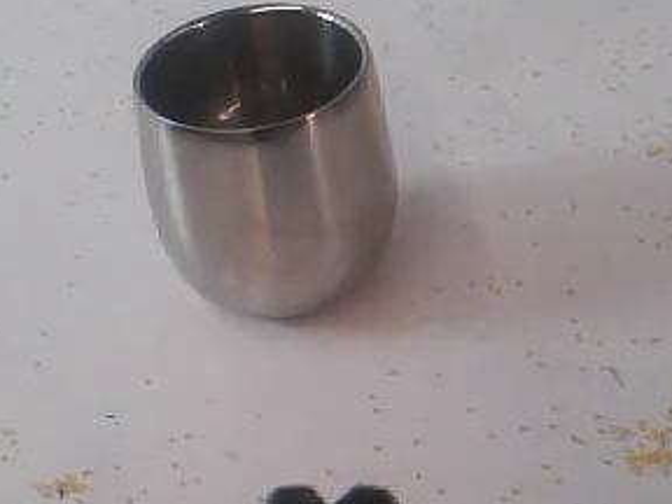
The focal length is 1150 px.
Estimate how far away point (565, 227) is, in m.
0.370
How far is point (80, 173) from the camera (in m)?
0.422
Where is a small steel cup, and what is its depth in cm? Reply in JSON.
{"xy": [267, 164], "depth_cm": 30.6}
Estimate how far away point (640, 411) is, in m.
0.310
